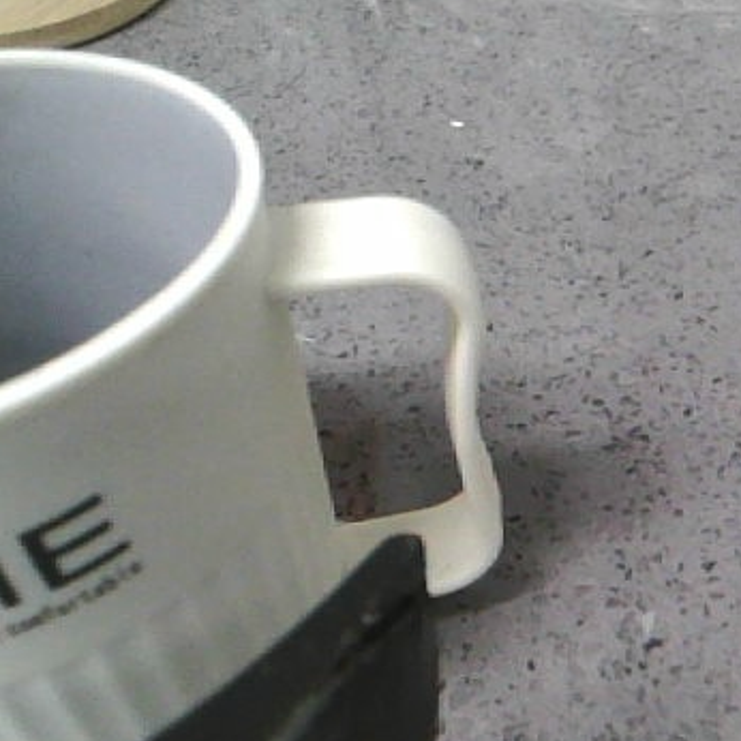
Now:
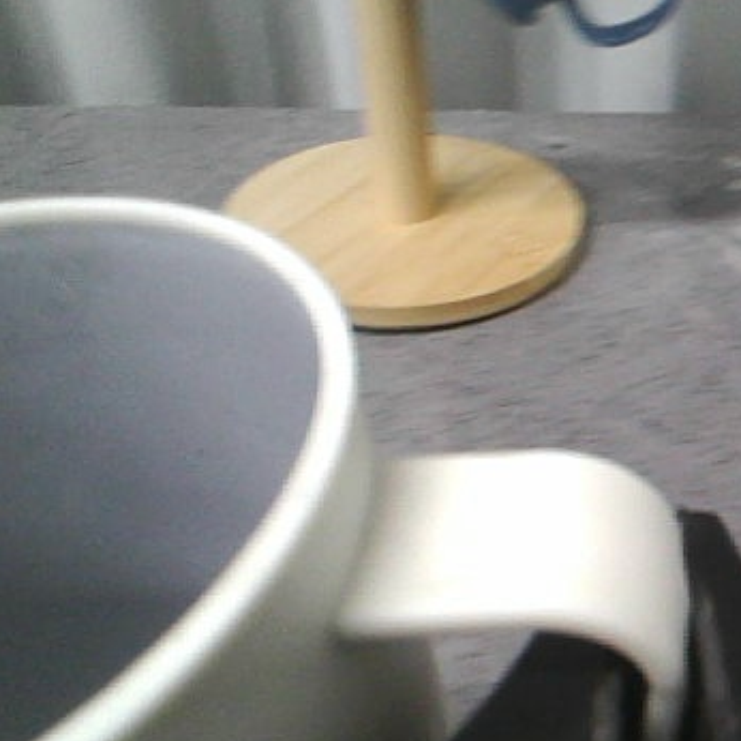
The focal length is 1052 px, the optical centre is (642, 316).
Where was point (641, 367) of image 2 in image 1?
[220, 80]
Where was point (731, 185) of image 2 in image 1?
out of view
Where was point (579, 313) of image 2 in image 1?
[165, 39]
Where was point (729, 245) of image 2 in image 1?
out of view
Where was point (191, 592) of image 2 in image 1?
out of view
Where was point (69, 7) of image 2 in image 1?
out of view
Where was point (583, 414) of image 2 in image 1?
hidden
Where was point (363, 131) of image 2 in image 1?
out of view
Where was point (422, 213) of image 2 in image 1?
out of view
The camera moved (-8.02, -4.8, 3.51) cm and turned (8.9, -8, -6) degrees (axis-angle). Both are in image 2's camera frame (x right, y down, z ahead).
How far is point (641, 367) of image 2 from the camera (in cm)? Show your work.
Same point in image 1: (220, 80)
Lens distortion: small
With the camera's turn undone = (220, 80) rotated by (-8.9, 8, 6) degrees = (407, 221)
Disparity in x = 407 - 641 = -234 px
Pixels from centre = 407 - 642 = -235 px
Depth = (focal length * move right - pixels from centre * move ahead) / disparity = (1052 * (-8.02) - (-235) * 3.51) / (-234) = (-8437.04 - (-824.85)) / (-234) = -7612.19 / (-234) = 32.5 cm
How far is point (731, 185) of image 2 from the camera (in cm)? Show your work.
Same point in image 1: out of view, so can't triangulate
Depth by eye: about 44.1 cm
